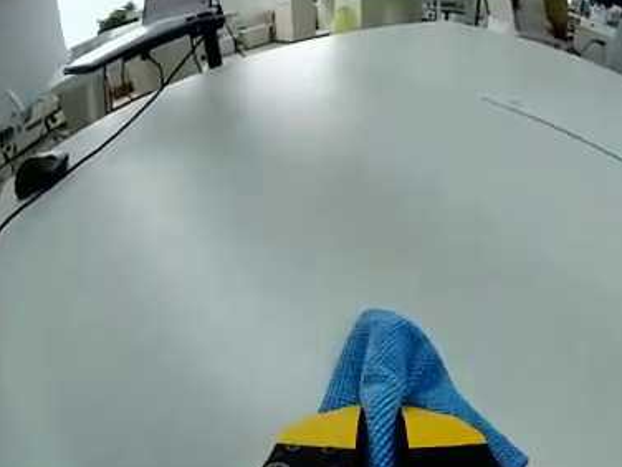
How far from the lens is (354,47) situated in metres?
0.594

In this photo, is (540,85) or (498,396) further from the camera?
(540,85)

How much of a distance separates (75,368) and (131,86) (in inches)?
114.20

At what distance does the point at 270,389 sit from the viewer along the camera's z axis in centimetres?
14.1

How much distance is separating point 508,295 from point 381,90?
309 millimetres

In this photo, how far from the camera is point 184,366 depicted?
15.3 cm

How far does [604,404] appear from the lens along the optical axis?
10.2 cm

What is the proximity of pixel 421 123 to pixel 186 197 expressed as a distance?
0.727 feet

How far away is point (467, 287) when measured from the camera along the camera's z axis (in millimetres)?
166

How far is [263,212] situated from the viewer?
0.233 m

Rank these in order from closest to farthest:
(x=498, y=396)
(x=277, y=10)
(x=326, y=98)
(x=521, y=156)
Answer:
(x=498, y=396), (x=521, y=156), (x=326, y=98), (x=277, y=10)

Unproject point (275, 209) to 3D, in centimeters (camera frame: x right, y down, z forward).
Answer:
(-2.4, -1.6, 23.4)

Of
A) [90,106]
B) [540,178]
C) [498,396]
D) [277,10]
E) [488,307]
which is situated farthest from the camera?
[277,10]

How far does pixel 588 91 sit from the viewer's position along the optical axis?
0.404 m

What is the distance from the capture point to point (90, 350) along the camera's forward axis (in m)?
0.165

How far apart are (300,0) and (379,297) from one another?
15.505ft

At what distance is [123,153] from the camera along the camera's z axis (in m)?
0.356

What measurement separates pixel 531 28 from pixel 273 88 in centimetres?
181.2

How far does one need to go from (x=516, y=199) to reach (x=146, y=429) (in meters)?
0.264

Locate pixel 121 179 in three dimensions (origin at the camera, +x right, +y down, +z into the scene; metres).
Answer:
(-0.189, -0.054, 0.307)

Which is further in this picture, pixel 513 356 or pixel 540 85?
pixel 540 85

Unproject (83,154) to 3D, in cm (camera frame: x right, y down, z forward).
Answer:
(-30.8, -10.7, 38.8)

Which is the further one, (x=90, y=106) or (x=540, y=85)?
(x=90, y=106)
